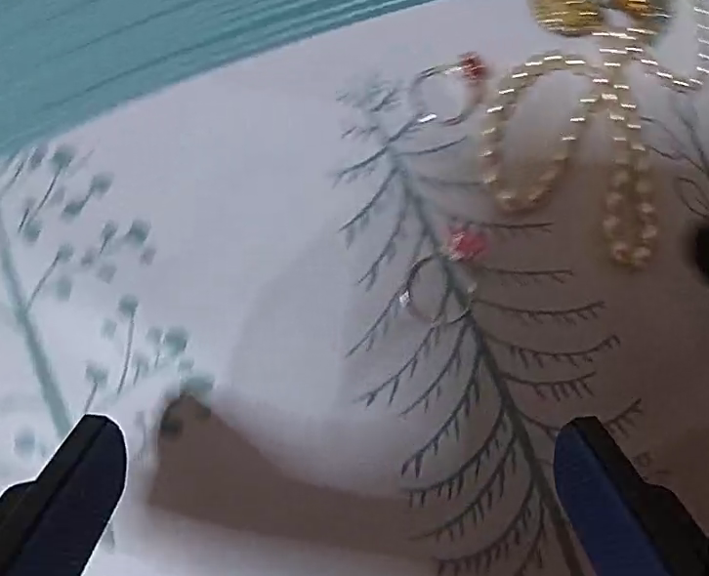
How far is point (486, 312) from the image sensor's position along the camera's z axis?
0.460 ft

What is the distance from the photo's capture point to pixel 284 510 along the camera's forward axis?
130 mm

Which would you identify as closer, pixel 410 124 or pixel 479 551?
pixel 479 551

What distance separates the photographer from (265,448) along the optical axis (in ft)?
0.43

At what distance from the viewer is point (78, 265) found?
141 mm

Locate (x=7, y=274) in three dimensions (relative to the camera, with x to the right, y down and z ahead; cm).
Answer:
(-9.1, -0.3, 14.0)

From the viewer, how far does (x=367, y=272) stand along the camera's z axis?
0.465 feet

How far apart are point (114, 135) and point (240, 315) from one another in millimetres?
61

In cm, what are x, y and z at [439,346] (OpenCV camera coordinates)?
(2.0, 1.4, 13.8)

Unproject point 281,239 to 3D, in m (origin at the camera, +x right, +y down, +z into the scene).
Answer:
(-0.017, -0.012, 0.143)

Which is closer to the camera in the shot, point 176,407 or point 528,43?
point 176,407

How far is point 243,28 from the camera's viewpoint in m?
0.16

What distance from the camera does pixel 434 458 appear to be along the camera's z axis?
5.23 inches

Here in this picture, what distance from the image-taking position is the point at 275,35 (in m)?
0.16

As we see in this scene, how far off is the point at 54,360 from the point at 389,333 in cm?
8.3

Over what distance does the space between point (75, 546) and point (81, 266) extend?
0.08 m

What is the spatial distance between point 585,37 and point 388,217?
84 mm

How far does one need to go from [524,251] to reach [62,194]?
0.394ft

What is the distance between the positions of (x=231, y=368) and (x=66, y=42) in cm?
11.0

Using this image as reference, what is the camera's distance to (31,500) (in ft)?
0.27
